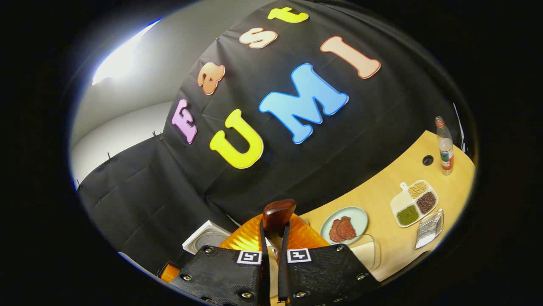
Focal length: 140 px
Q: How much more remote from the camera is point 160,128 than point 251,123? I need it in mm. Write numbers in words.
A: One thousand ninety-one millimetres
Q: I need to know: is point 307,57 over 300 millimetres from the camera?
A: Yes
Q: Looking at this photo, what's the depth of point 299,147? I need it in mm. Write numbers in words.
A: Six hundred twenty-two millimetres
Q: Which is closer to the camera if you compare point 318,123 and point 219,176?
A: Point 318,123
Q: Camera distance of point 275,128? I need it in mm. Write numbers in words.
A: Six hundred thirty-three millimetres
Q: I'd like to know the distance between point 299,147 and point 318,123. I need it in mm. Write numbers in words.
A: One hundred fifty-one millimetres
